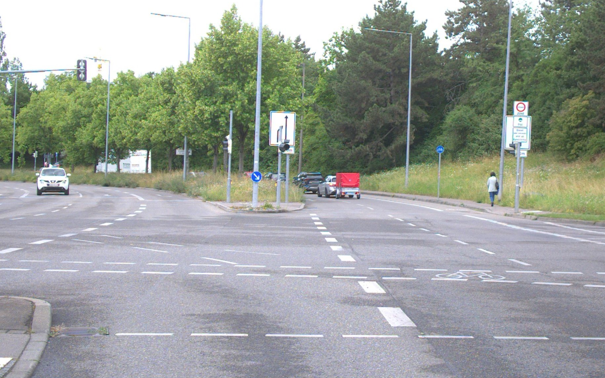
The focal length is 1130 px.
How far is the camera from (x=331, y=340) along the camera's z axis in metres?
10.1

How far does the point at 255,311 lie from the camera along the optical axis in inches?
473

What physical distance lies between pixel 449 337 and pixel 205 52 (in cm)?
6279

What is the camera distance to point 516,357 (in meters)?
9.32

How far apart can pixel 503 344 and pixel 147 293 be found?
5.00 metres

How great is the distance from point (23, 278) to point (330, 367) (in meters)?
7.62

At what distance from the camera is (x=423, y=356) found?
9289 millimetres

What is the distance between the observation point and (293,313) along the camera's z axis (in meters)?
12.1

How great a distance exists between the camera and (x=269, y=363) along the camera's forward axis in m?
8.88

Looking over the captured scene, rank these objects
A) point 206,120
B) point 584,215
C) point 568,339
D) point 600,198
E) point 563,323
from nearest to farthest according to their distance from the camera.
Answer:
point 568,339
point 563,323
point 584,215
point 600,198
point 206,120

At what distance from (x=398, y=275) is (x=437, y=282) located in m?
1.21

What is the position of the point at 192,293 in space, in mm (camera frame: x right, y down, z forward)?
(-1323, 1252, 13694)

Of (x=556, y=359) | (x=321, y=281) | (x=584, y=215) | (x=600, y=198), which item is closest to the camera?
(x=556, y=359)

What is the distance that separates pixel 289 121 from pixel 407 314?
4170cm

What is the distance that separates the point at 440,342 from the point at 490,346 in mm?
451

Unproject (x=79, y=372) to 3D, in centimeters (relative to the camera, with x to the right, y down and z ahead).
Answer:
(-166, 135, 843)

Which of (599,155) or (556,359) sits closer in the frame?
(556,359)

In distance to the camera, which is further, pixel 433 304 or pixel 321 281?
pixel 321 281

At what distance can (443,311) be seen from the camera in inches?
485

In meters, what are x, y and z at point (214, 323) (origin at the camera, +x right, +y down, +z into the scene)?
(-0.87, 1.32, 11.15)

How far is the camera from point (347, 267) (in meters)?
18.2

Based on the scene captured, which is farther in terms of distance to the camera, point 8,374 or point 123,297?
point 123,297

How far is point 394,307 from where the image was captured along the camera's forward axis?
1267 centimetres
